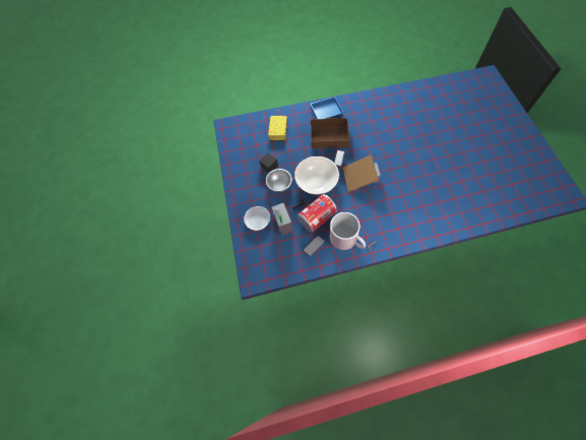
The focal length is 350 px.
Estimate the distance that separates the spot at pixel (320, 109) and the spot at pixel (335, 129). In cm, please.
About 11.5 centimetres

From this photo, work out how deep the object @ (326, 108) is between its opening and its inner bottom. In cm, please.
About 1.9 centimetres

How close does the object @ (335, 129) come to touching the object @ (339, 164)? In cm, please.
About 3.7 centimetres

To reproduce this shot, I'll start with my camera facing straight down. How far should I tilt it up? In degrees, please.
About 25 degrees

